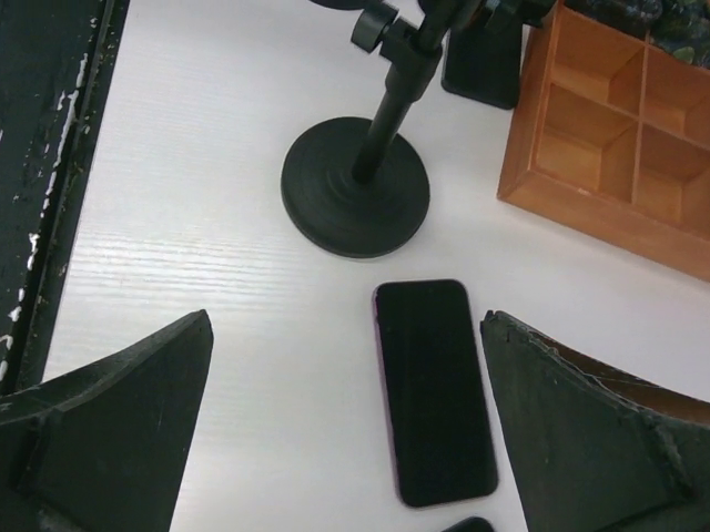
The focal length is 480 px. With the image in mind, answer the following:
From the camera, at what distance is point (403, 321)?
1.086 ft

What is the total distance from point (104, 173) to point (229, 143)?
0.09 meters

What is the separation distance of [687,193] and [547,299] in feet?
0.59

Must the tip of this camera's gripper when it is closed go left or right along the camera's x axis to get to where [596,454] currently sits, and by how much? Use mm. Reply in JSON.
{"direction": "right", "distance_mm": 44}

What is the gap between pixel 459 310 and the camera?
1.121 ft

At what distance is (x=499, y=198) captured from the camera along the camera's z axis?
1.277 feet

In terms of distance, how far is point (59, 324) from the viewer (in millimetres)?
292

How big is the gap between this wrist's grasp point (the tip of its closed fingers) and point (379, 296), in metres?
0.18

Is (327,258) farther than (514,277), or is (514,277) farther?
(514,277)

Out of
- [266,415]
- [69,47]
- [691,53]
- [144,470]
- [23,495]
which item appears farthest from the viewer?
[691,53]

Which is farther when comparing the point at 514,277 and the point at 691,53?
the point at 691,53

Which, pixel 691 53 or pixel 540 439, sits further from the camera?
pixel 691 53

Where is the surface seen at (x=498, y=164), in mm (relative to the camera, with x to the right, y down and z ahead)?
(120, -85, 402)

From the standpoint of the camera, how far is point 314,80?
0.39m

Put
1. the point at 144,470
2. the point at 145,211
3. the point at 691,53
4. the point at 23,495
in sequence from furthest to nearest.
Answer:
the point at 691,53 > the point at 145,211 > the point at 144,470 > the point at 23,495

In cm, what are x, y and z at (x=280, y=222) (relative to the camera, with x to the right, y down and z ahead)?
(-5.4, -3.1, 34.4)

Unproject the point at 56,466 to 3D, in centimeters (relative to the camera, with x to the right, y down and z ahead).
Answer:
(-4.5, 3.0, 7.1)

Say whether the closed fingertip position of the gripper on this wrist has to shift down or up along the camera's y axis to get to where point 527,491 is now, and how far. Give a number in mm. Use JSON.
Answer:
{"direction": "down", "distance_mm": 36}

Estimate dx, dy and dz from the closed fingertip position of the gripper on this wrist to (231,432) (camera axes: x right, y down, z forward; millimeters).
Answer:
(-74, 86, 144)

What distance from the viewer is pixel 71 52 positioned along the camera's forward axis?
34.8cm

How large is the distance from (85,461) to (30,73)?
1.177 ft

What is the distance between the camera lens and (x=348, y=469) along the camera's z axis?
0.30 meters

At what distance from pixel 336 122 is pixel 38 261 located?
0.737 feet

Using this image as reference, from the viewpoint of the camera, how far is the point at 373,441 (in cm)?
31.0

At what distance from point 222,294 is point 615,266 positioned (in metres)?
0.31

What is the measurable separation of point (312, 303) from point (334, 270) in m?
0.03

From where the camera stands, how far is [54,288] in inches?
11.74
